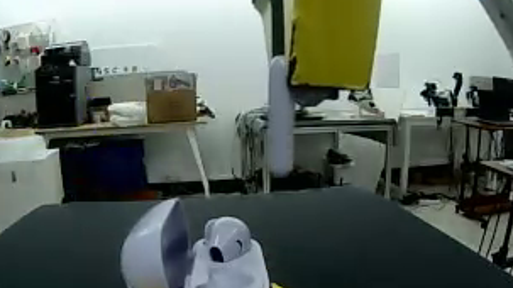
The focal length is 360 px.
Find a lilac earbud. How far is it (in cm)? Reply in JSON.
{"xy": [229, 239], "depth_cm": 10.9}
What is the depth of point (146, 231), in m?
0.101
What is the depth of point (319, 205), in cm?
63.0
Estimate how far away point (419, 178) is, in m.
3.275
